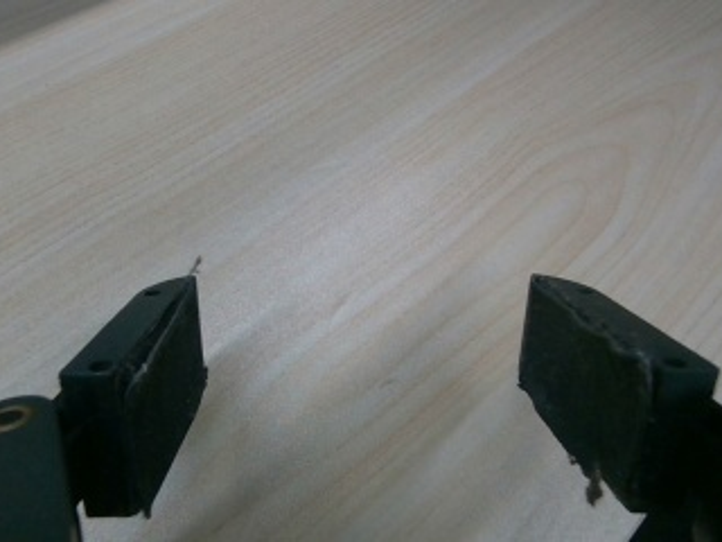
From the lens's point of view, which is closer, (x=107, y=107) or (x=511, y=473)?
(x=511, y=473)

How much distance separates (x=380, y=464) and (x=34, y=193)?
113mm

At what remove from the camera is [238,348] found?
11.6cm

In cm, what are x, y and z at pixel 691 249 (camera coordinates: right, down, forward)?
(9.5, -0.6, 14.9)

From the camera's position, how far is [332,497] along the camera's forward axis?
105 millimetres

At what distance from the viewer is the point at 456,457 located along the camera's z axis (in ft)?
0.371

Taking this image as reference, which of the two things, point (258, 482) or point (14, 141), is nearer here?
point (258, 482)

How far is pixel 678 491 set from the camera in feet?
0.223

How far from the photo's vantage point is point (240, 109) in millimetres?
147

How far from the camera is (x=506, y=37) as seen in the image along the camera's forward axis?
178mm

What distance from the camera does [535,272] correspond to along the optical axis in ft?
0.451

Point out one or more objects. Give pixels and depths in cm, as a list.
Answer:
- worktop [355, 170]: 14.4 cm

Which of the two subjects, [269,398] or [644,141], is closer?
[269,398]

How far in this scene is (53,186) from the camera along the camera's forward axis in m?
0.127

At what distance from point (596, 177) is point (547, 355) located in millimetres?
92

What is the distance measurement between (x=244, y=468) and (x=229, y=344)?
1.12 inches

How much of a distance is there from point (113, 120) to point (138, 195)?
0.028 metres

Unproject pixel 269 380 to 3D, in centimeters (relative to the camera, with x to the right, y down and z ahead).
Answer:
(-2.2, 2.6, 11.4)
